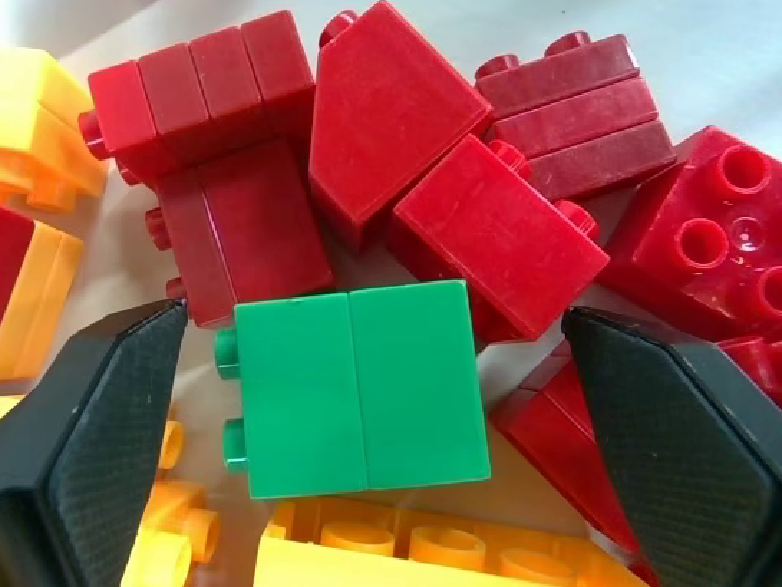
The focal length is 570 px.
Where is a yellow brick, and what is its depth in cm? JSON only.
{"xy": [330, 559], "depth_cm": 8.7}
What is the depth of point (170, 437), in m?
0.111
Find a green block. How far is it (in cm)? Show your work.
Position in the image: (424, 421)
Edges: (408, 286), (430, 484)
Apparent span = sqrt((430 - 408)^2 + (484 - 286)^2) = 199 px
Actual span: about 3.0 cm
Distance from the camera = focal length * actual span / apparent span = 570 * 3.0 / 199 = 8.6 cm
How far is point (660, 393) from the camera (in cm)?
7.4
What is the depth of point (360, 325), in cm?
8.7
